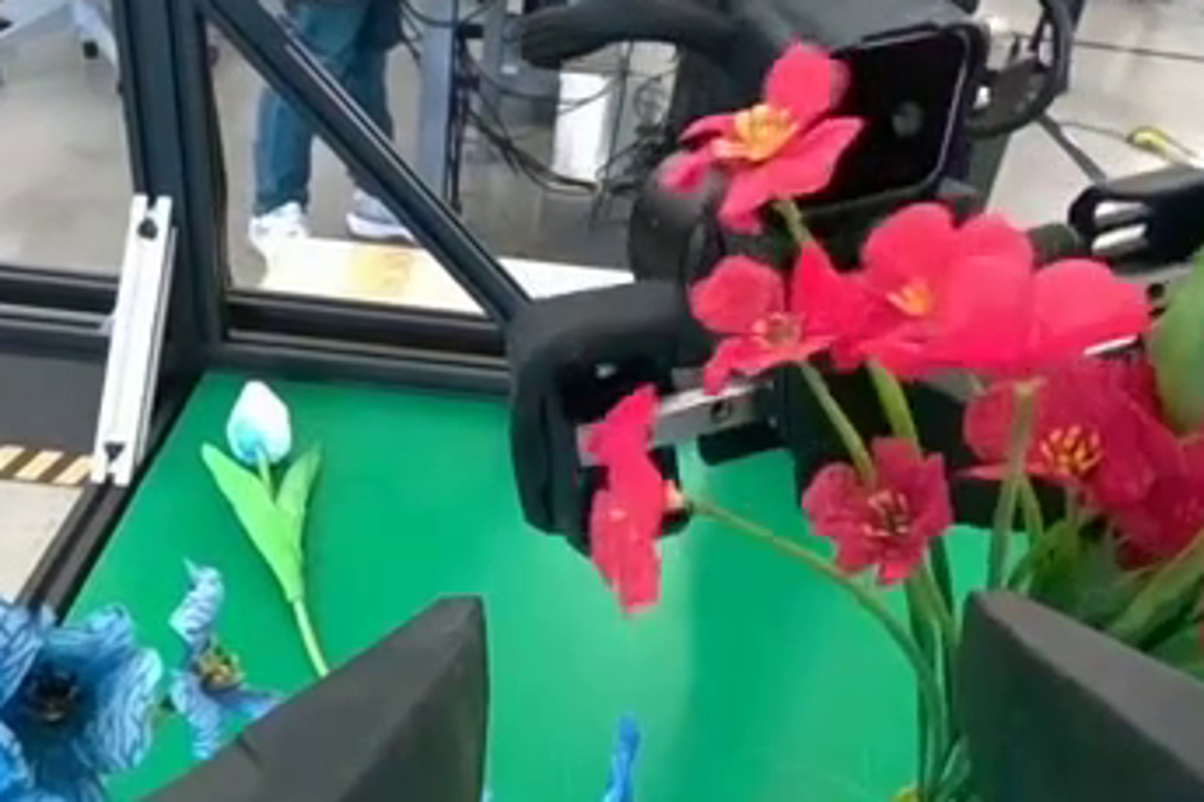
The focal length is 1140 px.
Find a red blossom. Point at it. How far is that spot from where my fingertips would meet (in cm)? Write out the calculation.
Where the fingertips would meet: at (711, 650), depth ≈ 10.9 cm
Red blossom: at (880, 516), depth ≈ 21.2 cm
Ahead = object depth - fingertip depth = 21.2 - 10.9 = 10.3 cm
Right of the fingertips ≈ 4.2 cm
Down from the fingertips ≈ -0.7 cm
Straight-line distance = √(ahead² + right² + down²) = √(10.3² + 4.2² + (-0.7)²) = 11.1 cm
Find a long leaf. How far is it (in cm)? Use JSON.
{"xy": [243, 488], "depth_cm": 56.3}
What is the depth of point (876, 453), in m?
0.211
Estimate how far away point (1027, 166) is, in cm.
346.4
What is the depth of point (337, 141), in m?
0.586
